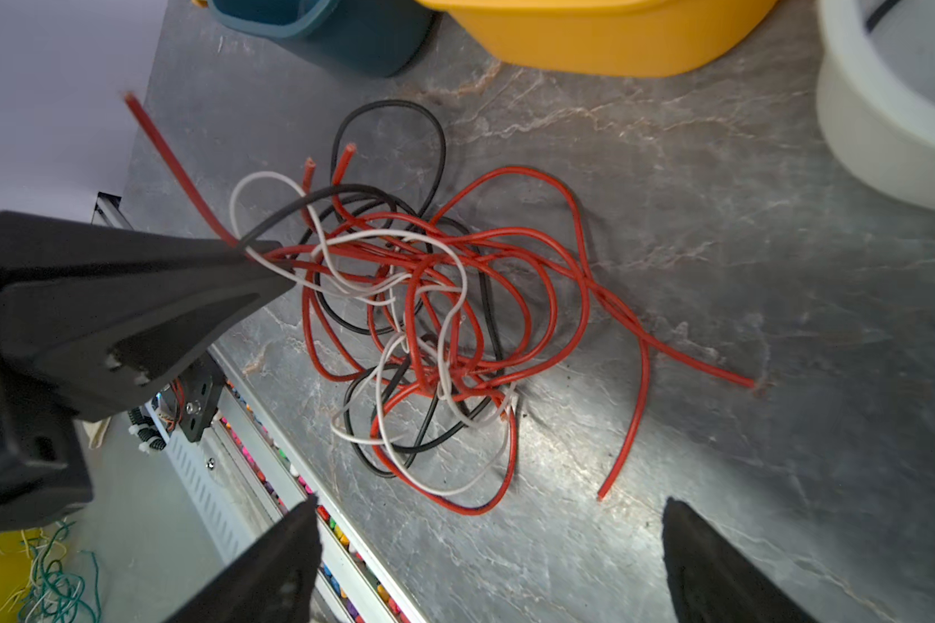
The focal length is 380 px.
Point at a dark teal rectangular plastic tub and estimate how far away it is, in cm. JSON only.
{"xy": [358, 26], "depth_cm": 19.9}
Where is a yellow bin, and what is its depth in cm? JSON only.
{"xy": [590, 28], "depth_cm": 13.2}
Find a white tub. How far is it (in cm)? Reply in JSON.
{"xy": [890, 117], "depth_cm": 8.1}
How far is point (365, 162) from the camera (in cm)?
25.9
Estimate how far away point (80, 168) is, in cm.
50.1
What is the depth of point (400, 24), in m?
0.213
